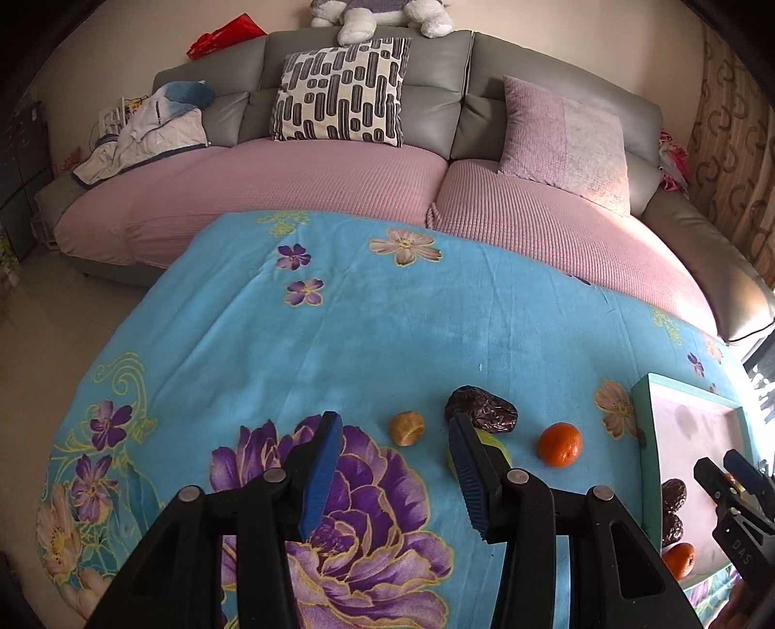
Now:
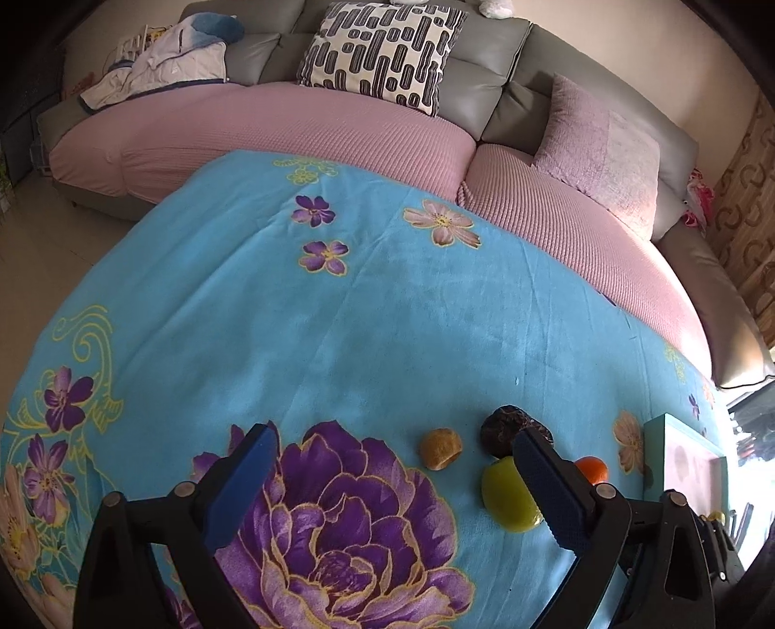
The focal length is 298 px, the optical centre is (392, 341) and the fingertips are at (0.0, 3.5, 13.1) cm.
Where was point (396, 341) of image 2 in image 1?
[365, 349]
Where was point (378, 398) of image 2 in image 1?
[353, 394]
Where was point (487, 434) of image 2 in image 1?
[447, 412]
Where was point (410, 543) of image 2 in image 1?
[385, 509]
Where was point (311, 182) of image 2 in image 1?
[289, 233]
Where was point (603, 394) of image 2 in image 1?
[578, 368]
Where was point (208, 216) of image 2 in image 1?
[209, 274]
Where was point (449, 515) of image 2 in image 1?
[420, 484]
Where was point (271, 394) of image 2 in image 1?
[269, 400]
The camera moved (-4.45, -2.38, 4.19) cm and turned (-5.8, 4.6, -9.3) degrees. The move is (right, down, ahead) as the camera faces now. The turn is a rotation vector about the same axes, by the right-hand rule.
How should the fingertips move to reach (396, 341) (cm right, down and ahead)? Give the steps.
In image 1: (365, 349)
Lens distortion: small
Corrected for the turn = (365, 349) rotated by (5.8, -4.6, 9.3) degrees = (342, 312)
Shift in x = 342 − 396 = -54 px
Pixels from centre = 342 − 392 = -50 px
Depth = (focal length × move right − pixels from centre × move ahead) / shift = (298 × (-4.45) − (-50) × 4.19) / (-54) = (-1326.1 − (-209.5)) / (-54) = -1116.6 / (-54) = 20.7 cm
Right of the camera = (x − centre x) × depth / focal length = (396 − 392) × 20.7 / 298 = 0.3 cm
Down from the camera = (y − centre y) × depth / focal length = (341 − 341) × 20.7 / 298 = 0.0 cm
From the fingertips = (right, down, depth) − fingertips = (0.3, 0.0, 20.7) − (0.0, 3.5, 13.1) = (0.3, -3.5, 7.6) cm
If I closed now, would that point be between the fingertips? no
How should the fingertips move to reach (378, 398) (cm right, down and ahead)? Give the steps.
In image 1: (353, 394)
Lens distortion: small
Corrected for the turn = (353, 394) rotated by (5.8, -4.6, 9.3) degrees = (323, 355)
Shift in x = 323 − 378 = -55 px
Pixels from centre = 323 − 392 = -69 px
Depth = (focal length × move right − pixels from centre × move ahead) / shift = (298 × (-4.45) − (-69) × 4.19) / (-55) = (-1326.1 − (-289.11)) / (-55) = -1036.99 / (-55) = 18.9 cm
Right of the camera = (x − centre x) × depth / focal length = (378 − 392) × 18.9 / 298 = -0.9 cm
Down from the camera = (y − centre y) × depth / focal length = (398 − 341) × 18.9 / 298 = 3.6 cm
From the fingertips = (right, down, depth) − fingertips = (-0.9, 3.6, 18.9) − (0.0, 3.5, 13.1) = (-0.9, 0.1, 5.8) cm
If I closed now, would that point be between the fingertips? no
